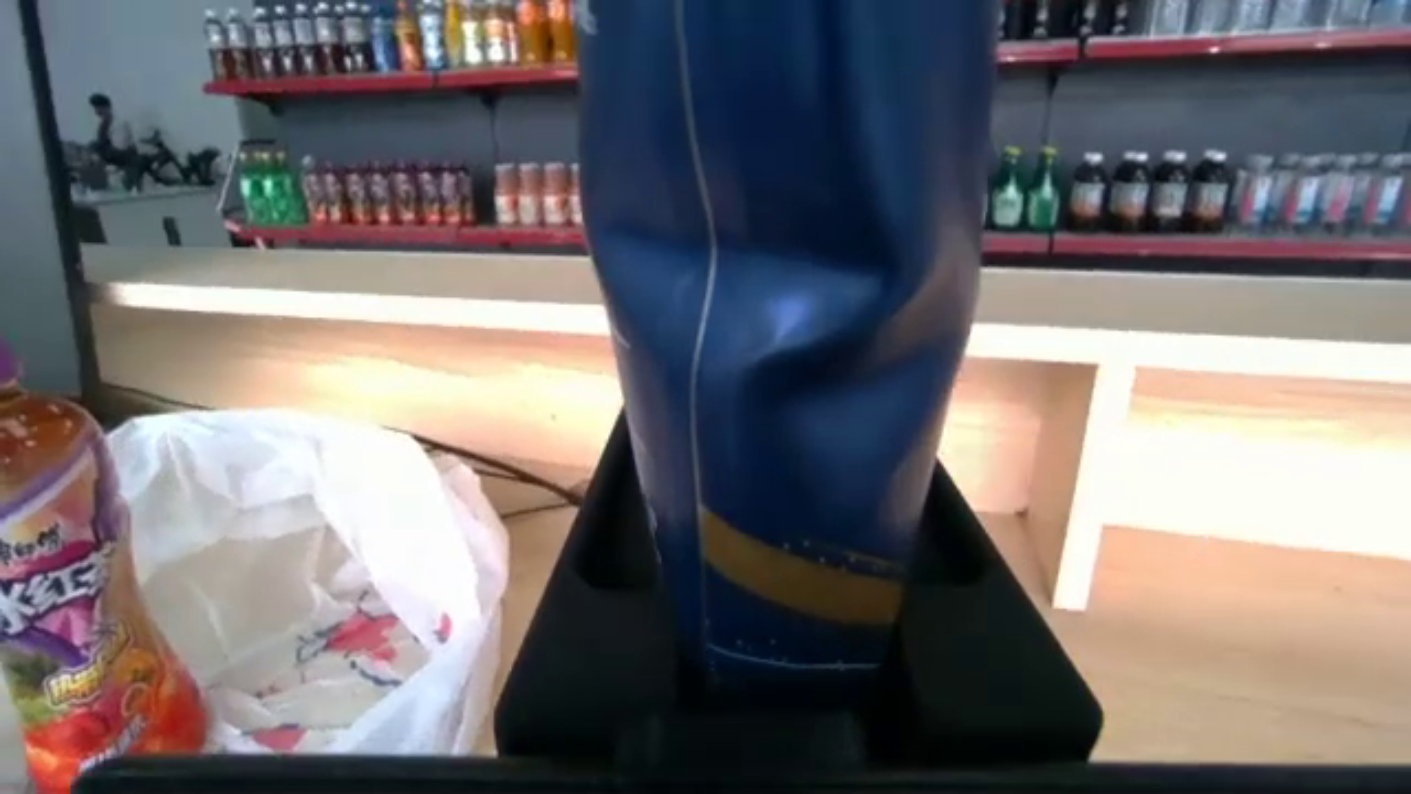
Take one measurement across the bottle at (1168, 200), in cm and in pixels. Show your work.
True span ≈ 18.8 cm
Edges: (1164, 233), (1175, 150)
Span in pixels = √((1175 − 1164)² + (233 − 150)²) = 84 px
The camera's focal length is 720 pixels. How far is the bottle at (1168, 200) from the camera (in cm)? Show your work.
Depth = focal length × true span ÷ span in pixels = 720 × 18.8 ÷ 84 = 161.1 cm
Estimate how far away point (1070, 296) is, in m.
0.429
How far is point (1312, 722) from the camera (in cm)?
36.0
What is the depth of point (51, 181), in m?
0.472
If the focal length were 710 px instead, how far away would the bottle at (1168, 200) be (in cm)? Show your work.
Depth = focal length × true span ÷ span in pixels = 710 × 18.8 ÷ 84 = 158.9 cm
